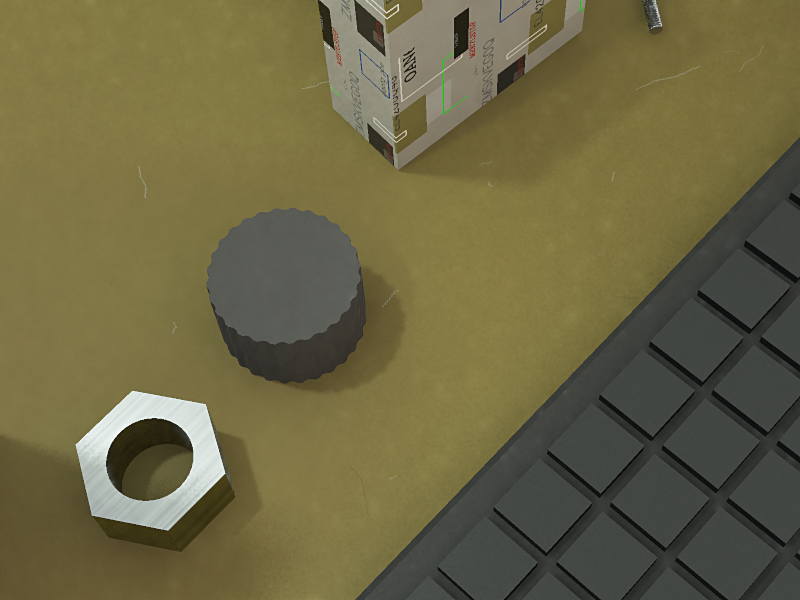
The distance from the camera to pixel (153, 21) is 406 mm.
The scene depth at pixel (413, 186) is 377 mm.
The nut near (140, 434) sits 336 mm from the camera.
